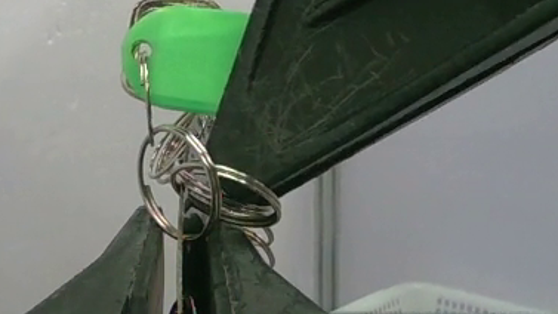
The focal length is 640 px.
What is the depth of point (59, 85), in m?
0.761
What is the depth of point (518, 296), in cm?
80.7
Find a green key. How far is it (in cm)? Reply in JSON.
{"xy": [187, 37], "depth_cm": 12.6}
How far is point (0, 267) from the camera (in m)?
0.737
